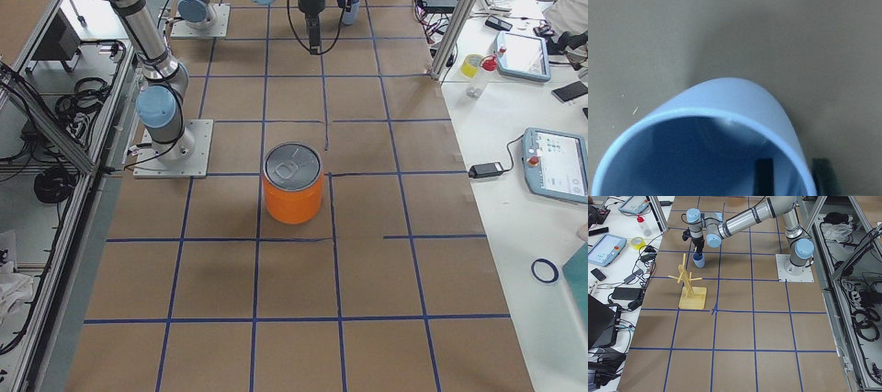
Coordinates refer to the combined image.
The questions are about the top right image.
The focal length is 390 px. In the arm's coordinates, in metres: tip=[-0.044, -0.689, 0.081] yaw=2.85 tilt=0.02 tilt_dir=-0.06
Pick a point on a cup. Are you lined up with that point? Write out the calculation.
Cup: at (701, 164)
Where the gripper would land: (793, 182)
Gap right in the image ≈ -0.050 m
Gap up in the image ≈ -0.016 m (as if seen from straight overhead; perspective puts the point's pixel above the landing spot)
Image right, in the arm's axes = (cos(yaw), sin(yaw)) = (cos(2.85), sin(2.85)) = (-0.958, 0.287)
Image up, in the arm's axes = (-sin(yaw), cos(yaw)) = (-0.287, -0.958)
Move = gap right × image right + gap up × image up = -0.050 × (-0.958, 0.287) + (-0.016) × (-0.287, -0.958) = (0.052, 0.001) m
Target = tip + move = (-0.044, -0.689) + (0.052, 0.001) = (0.008, -0.688) m
Distance to move = √(0.052² + 0.001²) = 0.052 m
Lined up (within 0.02 m)? 0.052 ≥ 0.02, so no
